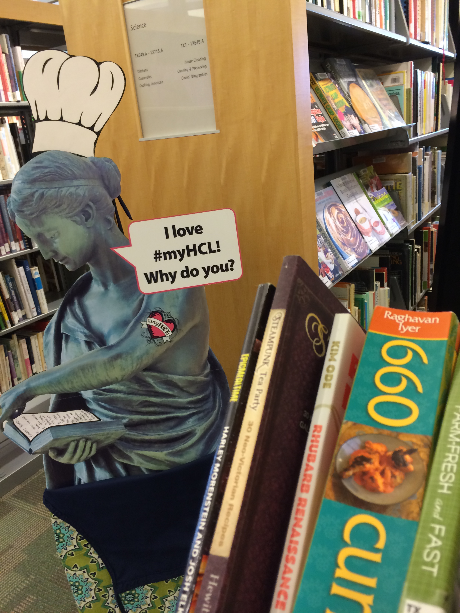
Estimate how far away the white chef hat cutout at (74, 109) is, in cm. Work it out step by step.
Edges: (76, 56), (77, 154)
Real span ~ 15.4 cm
Apparent span = sqrt((77 - 76)**2 + (154 - 56)**2) = 98 px
Focal length ~ 450 px
Distance from the camera = focal length * real span / apparent span = 450 * 15.4 / 98 = 70.7 cm
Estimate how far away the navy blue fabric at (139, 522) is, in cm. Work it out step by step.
Edges: (43, 501), (212, 464)
Real span ~ 32.1 cm
Apparent span = sqrt((212 - 43)**2 + (501 - 464)**2) = 173 px
Distance from the camera = focal length * real span / apparent span = 450 * 32.1 / 173 = 83.5 cm
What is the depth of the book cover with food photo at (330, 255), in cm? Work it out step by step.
Edges: (316, 219), (340, 279)
Real span ~ 21.6 cm
Apparent span = sqrt((340 - 316)**2 + (279 - 219)**2) = 65 px
Distance from the camera = focal length * real span / apparent span = 450 * 21.6 / 65 = 149.5 cm
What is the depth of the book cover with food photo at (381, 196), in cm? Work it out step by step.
Edges: (363, 168), (399, 230)
Real span ~ 33.7 cm
Apparent span = sqrt((399 - 363)**2 + (230 - 168)**2) = 72 px
Distance from the camera = focal length * real span / apparent span = 450 * 33.7 / 72 = 210.6 cm
